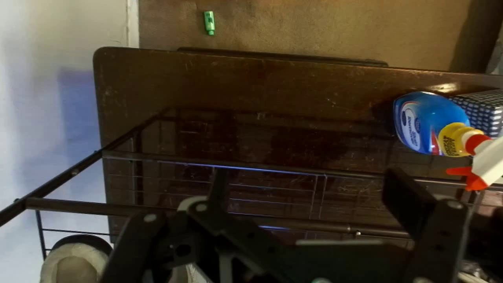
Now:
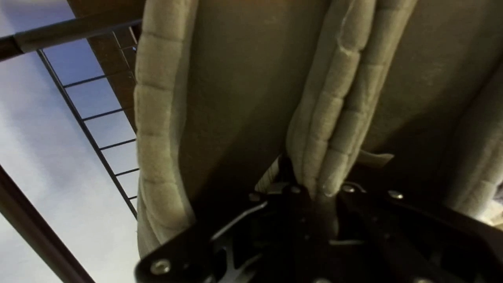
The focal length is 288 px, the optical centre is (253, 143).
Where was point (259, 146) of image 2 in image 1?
out of view
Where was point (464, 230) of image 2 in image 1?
on the gripper
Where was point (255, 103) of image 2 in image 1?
out of view
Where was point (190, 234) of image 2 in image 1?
on the gripper
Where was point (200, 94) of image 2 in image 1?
out of view
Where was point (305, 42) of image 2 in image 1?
out of view
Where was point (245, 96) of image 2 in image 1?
out of view
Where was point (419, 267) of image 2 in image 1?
on the gripper
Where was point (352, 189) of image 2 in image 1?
on the gripper
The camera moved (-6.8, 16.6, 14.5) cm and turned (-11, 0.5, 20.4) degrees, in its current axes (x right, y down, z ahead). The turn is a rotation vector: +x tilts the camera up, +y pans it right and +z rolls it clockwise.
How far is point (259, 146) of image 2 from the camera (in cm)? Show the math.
Same point in image 1: out of view, so can't triangulate
Estimated depth ≈ 14.3 cm
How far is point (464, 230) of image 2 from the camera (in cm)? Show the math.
Same point in image 1: it moves with the camera, so can't triangulate
Estimated depth ≈ 9.9 cm
